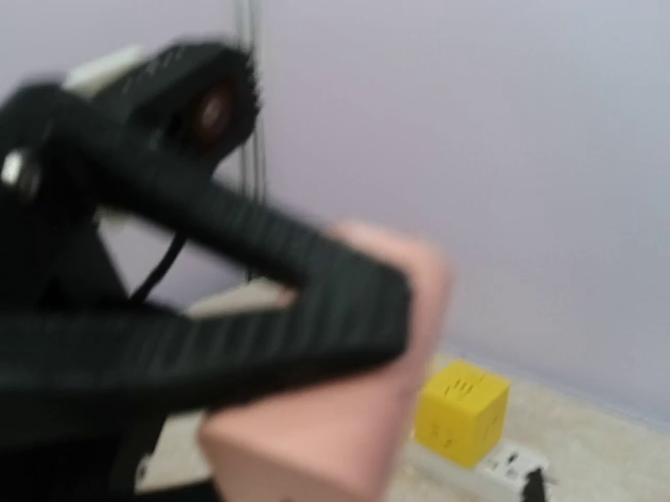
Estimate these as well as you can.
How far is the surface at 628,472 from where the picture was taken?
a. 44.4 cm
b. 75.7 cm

a

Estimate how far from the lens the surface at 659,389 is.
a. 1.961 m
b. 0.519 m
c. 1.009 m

b

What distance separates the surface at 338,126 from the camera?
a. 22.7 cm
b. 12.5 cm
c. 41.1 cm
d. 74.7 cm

d

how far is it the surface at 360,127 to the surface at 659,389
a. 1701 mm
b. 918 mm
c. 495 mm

c

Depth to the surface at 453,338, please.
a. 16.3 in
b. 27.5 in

b

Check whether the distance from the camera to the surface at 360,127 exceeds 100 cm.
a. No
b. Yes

a

